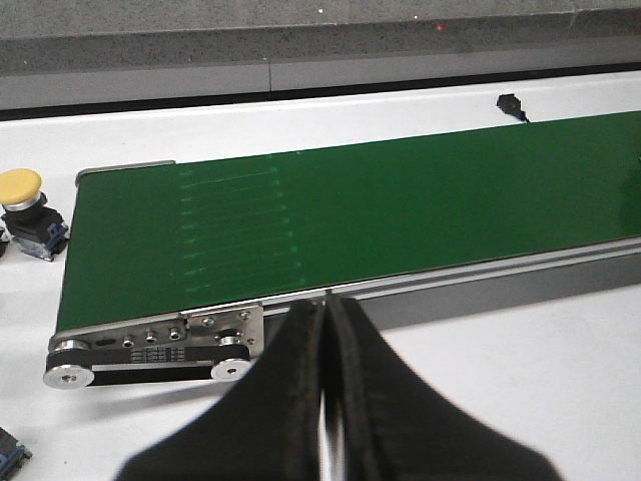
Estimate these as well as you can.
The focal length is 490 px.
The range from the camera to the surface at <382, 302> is 14.5 in.
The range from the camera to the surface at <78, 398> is 13.7 in.
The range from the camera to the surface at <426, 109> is 24.0 in.
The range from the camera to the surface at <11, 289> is 16.1 in.
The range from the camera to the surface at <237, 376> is 13.3 in.
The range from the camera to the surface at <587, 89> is 25.8 in.
